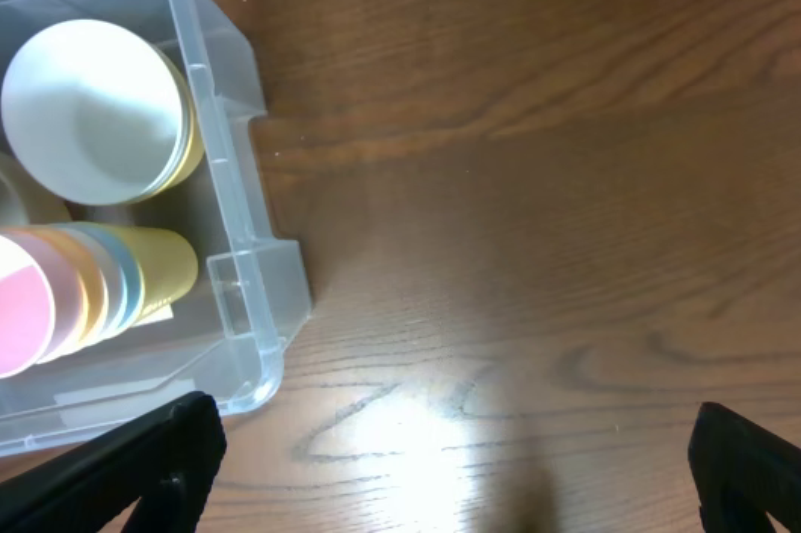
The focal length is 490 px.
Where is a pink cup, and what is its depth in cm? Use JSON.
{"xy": [11, 296], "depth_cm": 24.2}
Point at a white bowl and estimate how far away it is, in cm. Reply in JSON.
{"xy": [92, 103], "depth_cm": 33.7}
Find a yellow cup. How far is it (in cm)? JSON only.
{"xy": [162, 252], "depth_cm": 34.5}
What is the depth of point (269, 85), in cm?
38.6
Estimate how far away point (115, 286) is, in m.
0.287
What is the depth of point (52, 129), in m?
0.322
